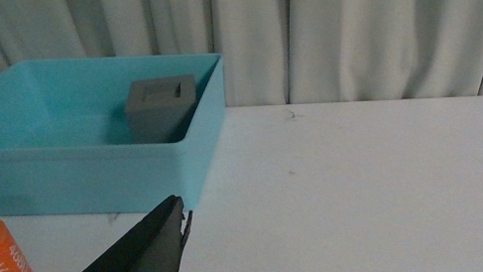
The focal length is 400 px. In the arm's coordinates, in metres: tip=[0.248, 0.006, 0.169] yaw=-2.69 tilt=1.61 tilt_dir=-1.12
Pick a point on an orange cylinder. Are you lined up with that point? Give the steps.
Orange cylinder: at (2, 268)
Going straight down, the gripper lands: below the picture
Gap right in the picture ≈ -0.264 m
Gap up in the picture ≈ 0.152 m
Picture right, in the arm's axes = (cos(yaw), sin(yaw)) = (cos(-2.69), sin(-2.69)) = (-0.900, -0.436)
Picture up, in the arm's axes = (-sin(yaw), cos(yaw)) = (0.436, -0.900)
Move = gap right × picture right + gap up × picture up = -0.264 × (-0.900, -0.436) + 0.152 × (0.436, -0.900) = (0.304, -0.022) m
New position = tip + move = (0.248, 0.006) + (0.304, -0.022) = (0.552, -0.016) m
Length of the move = √(0.304² + (-0.022)²) = 0.305 m
Lined up (within 0.02 m)? 0.305 ≥ 0.02, so no
